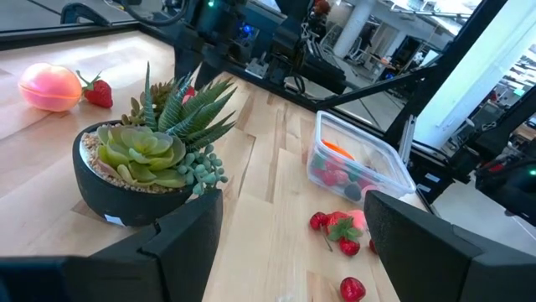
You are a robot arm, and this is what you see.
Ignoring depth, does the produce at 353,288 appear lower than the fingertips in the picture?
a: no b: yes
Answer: b
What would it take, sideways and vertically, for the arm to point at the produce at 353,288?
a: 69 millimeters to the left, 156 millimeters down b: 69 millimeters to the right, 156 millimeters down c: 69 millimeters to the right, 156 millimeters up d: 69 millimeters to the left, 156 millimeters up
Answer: b
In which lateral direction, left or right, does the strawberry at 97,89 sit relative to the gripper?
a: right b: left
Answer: b
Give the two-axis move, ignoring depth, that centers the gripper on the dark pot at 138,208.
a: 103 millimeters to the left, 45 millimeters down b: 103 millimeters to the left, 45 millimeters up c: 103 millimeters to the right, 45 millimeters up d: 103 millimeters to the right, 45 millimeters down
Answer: a
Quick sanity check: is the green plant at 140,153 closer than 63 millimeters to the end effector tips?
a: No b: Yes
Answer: a
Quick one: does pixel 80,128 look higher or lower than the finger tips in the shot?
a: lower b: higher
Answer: b
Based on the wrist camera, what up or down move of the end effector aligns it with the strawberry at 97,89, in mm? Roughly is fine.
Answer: 17 millimeters up
